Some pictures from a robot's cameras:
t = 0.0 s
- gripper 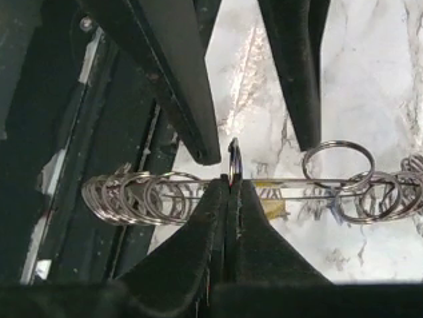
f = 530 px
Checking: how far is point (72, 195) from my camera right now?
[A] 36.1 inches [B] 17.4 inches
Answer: B
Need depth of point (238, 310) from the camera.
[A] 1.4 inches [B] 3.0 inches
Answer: A
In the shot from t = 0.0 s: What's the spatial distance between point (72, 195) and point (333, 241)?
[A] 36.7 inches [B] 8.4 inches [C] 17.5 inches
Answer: B
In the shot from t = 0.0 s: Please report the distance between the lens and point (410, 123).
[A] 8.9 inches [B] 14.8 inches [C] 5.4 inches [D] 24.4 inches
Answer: B
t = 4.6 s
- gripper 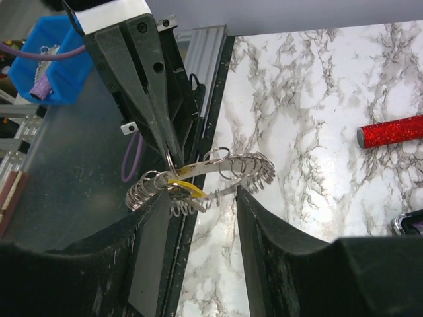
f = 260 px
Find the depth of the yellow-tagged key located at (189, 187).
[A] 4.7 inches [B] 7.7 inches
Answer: B
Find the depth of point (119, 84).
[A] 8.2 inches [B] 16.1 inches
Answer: A
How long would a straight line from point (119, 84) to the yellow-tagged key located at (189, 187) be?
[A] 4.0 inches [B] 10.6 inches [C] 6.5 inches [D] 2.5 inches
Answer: A
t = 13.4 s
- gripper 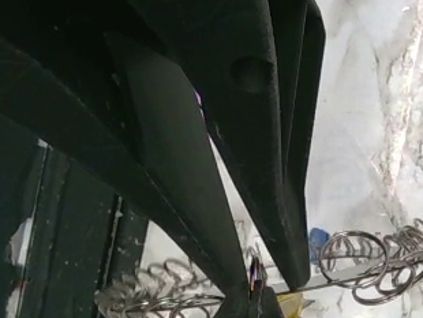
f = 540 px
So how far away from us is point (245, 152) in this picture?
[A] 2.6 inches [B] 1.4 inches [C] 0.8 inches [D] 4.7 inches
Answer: D
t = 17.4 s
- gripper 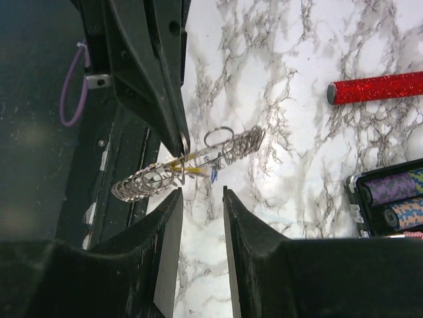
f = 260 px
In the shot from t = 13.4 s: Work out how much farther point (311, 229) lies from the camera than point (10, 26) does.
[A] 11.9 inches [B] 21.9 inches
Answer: A
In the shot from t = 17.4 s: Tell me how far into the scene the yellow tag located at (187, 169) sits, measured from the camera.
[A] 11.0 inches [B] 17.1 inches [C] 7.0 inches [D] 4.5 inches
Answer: C
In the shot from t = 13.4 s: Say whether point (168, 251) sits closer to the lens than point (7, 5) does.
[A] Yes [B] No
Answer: B
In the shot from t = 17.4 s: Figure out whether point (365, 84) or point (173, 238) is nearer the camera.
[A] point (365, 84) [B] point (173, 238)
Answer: B
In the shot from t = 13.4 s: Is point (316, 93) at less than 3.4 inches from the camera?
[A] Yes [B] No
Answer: B
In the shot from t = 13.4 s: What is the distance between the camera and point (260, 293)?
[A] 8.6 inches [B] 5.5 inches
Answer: B
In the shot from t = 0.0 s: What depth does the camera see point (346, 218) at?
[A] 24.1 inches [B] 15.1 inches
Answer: B
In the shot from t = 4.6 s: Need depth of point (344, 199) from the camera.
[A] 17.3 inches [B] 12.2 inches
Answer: A
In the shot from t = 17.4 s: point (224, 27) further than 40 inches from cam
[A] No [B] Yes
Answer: A
